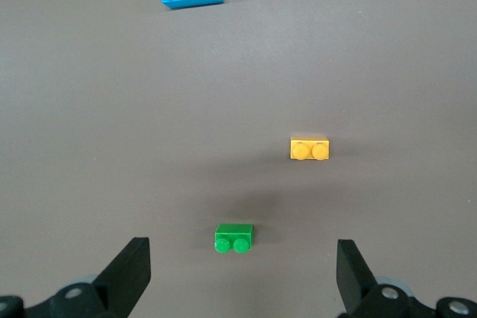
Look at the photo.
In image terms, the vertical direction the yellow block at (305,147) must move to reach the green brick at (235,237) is down.
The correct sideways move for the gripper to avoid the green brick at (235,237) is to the right.
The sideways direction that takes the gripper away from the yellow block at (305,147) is left.
